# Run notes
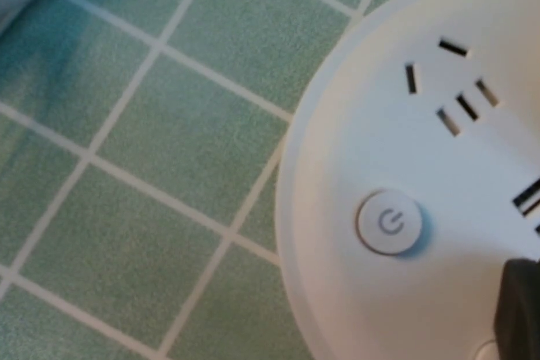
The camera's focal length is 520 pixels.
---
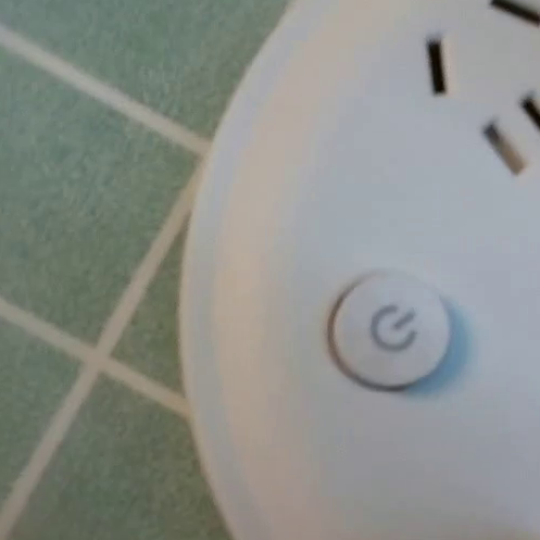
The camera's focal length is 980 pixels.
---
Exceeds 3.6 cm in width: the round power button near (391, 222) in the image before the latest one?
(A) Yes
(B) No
(B)
